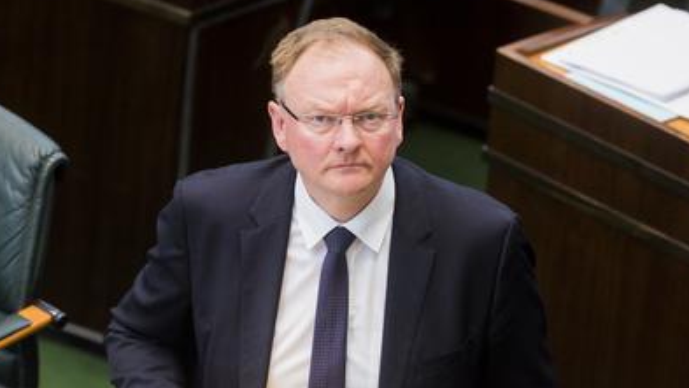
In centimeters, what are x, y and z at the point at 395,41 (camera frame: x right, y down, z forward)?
(15, -46, 1230)

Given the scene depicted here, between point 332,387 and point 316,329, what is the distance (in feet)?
0.32

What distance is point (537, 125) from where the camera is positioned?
26.1ft

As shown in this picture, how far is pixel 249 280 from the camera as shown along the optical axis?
6242mm

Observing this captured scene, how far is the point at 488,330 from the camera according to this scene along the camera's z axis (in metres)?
6.21

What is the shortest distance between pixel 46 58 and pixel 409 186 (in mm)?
3094

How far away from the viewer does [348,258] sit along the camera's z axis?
244 inches

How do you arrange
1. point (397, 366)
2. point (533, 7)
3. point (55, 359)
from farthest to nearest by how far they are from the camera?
point (533, 7) → point (55, 359) → point (397, 366)

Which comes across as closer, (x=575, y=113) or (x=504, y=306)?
(x=504, y=306)

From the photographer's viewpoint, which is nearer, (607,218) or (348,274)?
(348,274)

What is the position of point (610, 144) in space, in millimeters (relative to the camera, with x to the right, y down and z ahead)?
(498, -92, 7698)

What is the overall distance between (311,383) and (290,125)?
1.29 ft

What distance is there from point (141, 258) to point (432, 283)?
11.0 feet

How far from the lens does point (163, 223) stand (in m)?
6.36

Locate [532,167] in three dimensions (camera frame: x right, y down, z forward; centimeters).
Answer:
(37, -5, 806)

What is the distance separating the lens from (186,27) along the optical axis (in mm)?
8872

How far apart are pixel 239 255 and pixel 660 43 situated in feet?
6.57

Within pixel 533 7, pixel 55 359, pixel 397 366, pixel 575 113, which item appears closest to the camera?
pixel 397 366

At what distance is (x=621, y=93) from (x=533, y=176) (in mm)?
404

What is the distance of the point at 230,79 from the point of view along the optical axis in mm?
9264

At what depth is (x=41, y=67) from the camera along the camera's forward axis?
9277mm

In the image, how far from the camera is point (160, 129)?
9107 mm

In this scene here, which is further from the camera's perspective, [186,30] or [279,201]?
[186,30]
